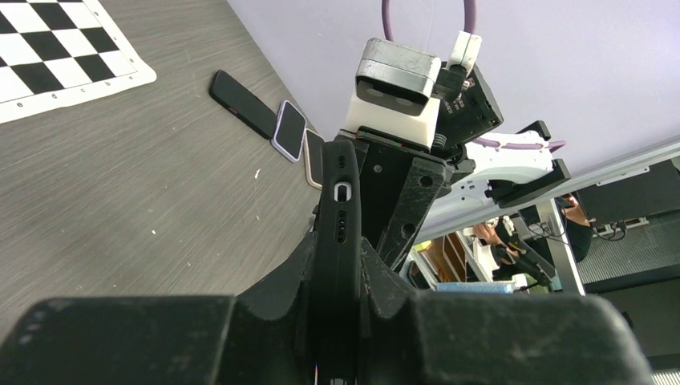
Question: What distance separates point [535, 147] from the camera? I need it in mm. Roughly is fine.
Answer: 457

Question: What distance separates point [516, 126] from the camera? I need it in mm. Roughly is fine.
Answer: 789

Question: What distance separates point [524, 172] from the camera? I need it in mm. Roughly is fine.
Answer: 459

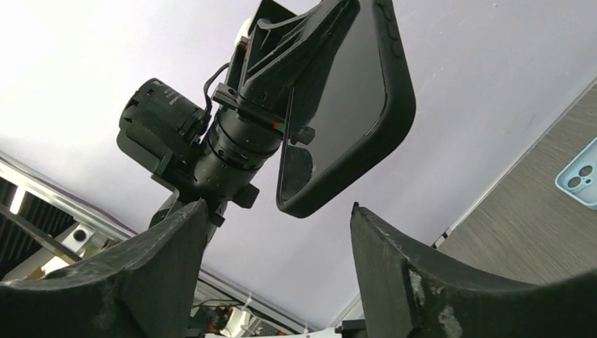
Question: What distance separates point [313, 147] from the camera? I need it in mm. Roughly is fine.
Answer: 145

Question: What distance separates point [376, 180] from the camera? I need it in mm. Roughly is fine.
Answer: 670

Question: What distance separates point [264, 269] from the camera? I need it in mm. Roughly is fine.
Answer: 753

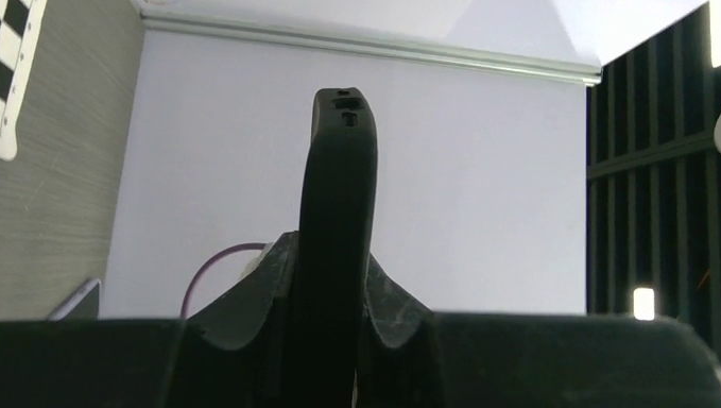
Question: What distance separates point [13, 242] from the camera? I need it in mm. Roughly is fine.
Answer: 489

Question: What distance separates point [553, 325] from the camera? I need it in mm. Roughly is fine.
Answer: 36

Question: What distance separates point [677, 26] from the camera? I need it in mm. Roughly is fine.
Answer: 2331

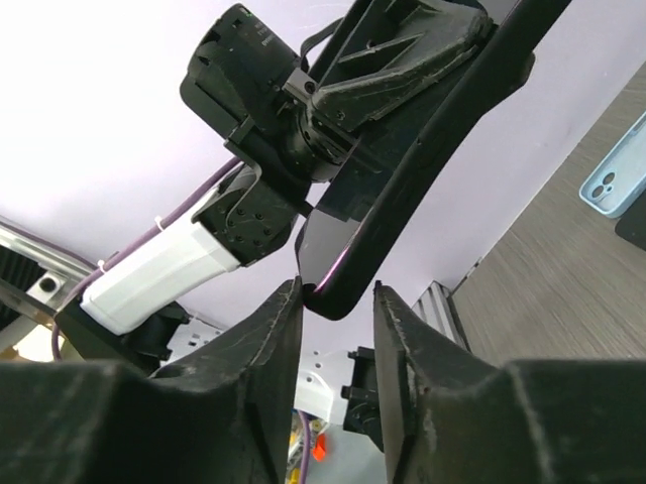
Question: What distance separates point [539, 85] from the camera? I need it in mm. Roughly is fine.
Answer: 615

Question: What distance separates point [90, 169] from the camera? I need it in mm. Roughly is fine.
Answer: 736

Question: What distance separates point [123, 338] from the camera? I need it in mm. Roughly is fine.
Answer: 441

